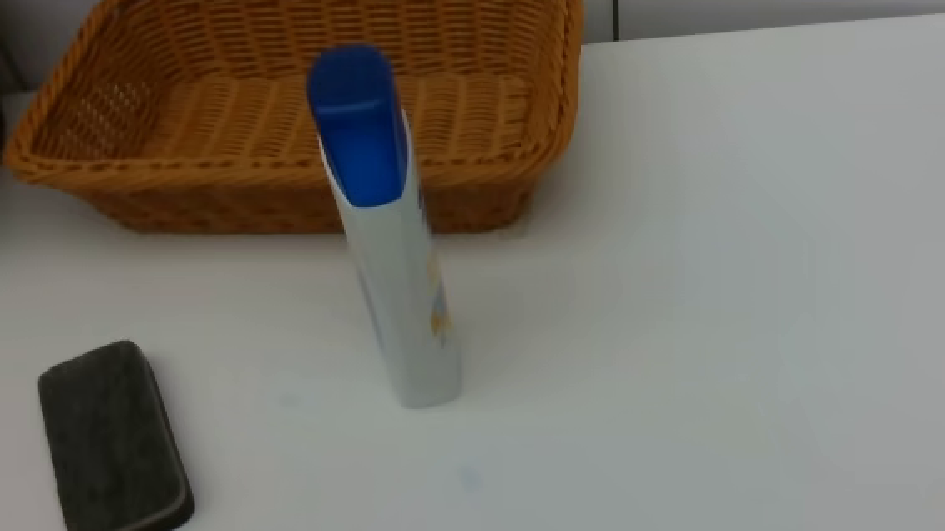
Which side of the tan basket at x=172, y=121 would you tap to send it away from the middle of the picture, right or left? -> right
If you stood in front of the camera, facing it, which way, left or right, would you turn your head to look straight at the tan basket at x=172, y=121? -> right
